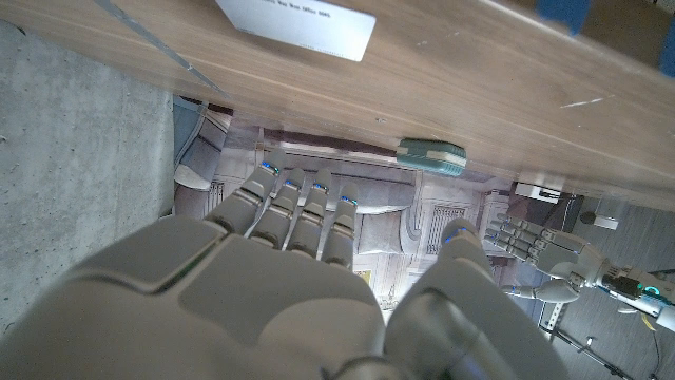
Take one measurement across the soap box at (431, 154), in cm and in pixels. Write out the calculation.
True size ≈ 13.0 cm
Edges: (398, 148), (466, 162)
Size in pixels = √((466 − 398)² + (162 − 148)²) = 69 px
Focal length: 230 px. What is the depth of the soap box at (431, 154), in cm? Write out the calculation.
Distance = focal length × true size ÷ size in pixels = 230 × 13.0 ÷ 69 = 43.3 cm
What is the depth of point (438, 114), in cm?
25.0
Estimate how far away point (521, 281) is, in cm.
115.1
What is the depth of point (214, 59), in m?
0.24
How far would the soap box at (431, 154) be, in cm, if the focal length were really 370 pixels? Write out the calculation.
Distance = focal length × true size ÷ size in pixels = 370 × 13.0 ÷ 69 = 69.7 cm
